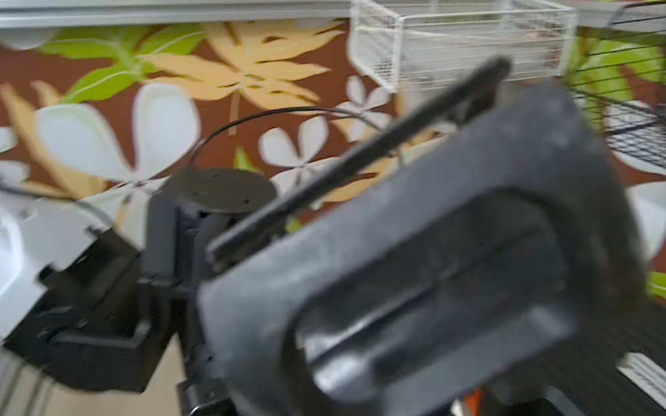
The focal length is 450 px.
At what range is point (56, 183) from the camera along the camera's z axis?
616 mm

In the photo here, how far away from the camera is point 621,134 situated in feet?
1.847

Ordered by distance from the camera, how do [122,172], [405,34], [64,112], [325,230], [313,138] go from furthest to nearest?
1. [313,138]
2. [122,172]
3. [64,112]
4. [405,34]
5. [325,230]

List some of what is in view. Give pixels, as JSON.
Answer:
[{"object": "clip", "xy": [421, 288]}]

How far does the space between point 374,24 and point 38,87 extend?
0.418m

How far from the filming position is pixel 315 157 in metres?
0.711

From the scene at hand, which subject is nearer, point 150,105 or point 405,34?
point 405,34

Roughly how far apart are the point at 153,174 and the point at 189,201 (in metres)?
0.439

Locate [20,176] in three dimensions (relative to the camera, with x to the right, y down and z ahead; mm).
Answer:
(-394, -39, 599)

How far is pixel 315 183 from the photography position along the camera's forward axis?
71 mm

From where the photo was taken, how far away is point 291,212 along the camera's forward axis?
70mm

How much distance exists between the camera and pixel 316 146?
70.4 centimetres

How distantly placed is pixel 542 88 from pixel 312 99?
2.096 ft

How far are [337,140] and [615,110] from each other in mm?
398

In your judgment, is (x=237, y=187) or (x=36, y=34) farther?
(x=36, y=34)

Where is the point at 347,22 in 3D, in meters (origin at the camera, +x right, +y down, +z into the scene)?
(0.024, -0.253, 0.644)

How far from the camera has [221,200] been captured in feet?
0.826

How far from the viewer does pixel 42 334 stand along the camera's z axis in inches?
10.39
